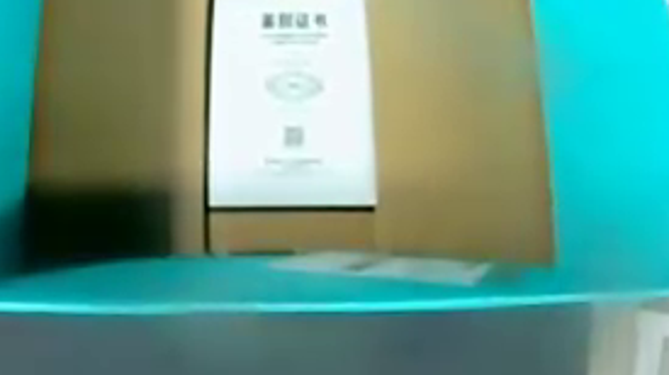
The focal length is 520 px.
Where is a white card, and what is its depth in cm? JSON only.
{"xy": [290, 101], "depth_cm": 34.6}
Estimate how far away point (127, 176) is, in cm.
34.3
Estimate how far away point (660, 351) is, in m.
1.015
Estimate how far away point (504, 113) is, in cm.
34.5
